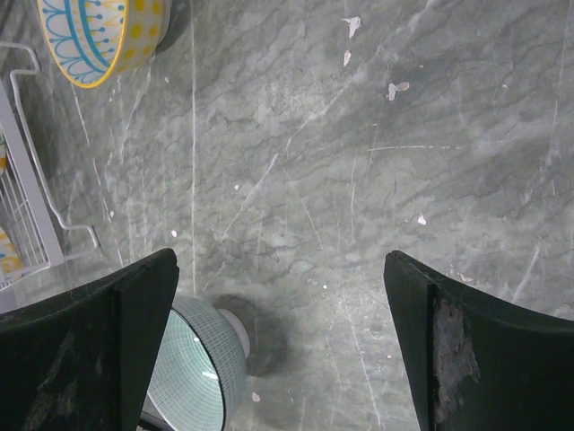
Q: At what distance from the camera does the yellow bowl seen at x=99, y=36 appear, in cm?
A: approximately 28.3 cm
Q: What's the range from the camera to the surface at x=233, y=404, in cm?
A: approximately 23.4 cm
Q: Find the distance between the surface at x=204, y=275 and the camera. Measure in cm.
A: approximately 30.6 cm
Q: Estimate how far the teal bowl seen at x=202, y=368 lies from the yellow bowl seen at x=99, y=36 in the physical scene. Measure in cm.
A: approximately 28.9 cm
Q: The surface at x=96, y=277 is how far from the camera, in cm?
A: approximately 44.7 cm
